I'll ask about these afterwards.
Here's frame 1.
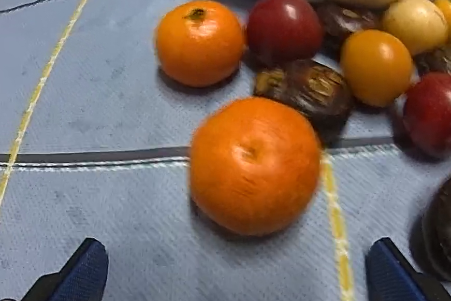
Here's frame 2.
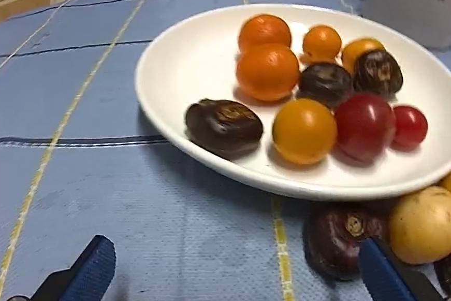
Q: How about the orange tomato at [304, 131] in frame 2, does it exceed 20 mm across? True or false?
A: true
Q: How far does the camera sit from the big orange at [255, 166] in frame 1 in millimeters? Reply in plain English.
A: About 93 mm.
